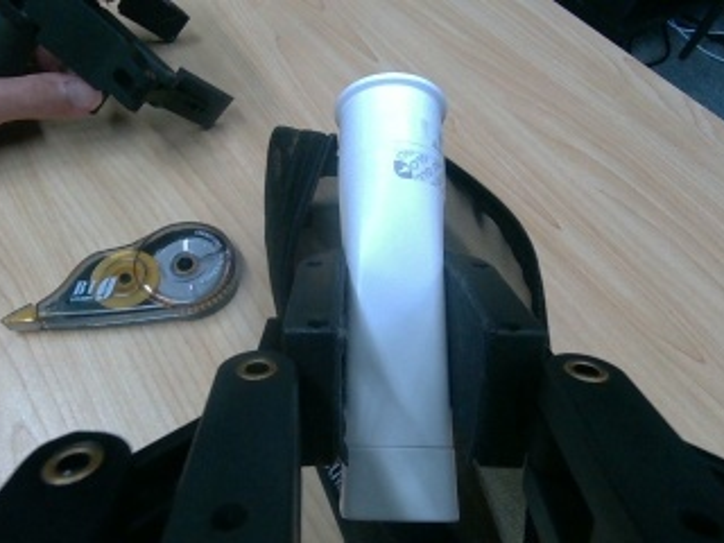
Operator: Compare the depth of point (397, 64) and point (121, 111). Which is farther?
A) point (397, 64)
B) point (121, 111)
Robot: A) point (397, 64)
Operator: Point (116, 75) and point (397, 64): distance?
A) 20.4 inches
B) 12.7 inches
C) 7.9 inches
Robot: C) 7.9 inches
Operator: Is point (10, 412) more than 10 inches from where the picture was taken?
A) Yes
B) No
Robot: B) No
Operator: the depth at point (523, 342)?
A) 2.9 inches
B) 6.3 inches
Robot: A) 2.9 inches
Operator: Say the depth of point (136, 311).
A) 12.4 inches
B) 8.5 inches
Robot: B) 8.5 inches
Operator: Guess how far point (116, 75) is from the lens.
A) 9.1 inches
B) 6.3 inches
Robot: A) 9.1 inches
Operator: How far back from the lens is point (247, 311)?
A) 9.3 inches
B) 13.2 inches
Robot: A) 9.3 inches
